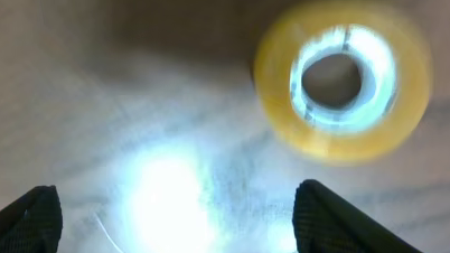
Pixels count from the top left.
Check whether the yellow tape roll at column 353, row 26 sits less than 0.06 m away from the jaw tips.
No
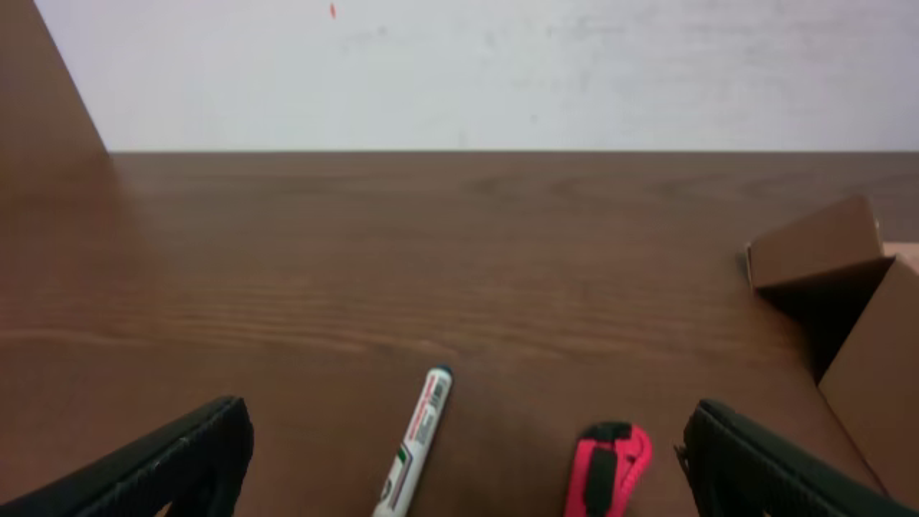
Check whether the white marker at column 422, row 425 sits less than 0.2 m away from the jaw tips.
Yes
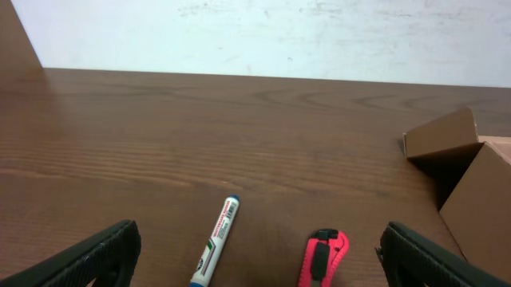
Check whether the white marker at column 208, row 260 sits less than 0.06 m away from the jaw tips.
No
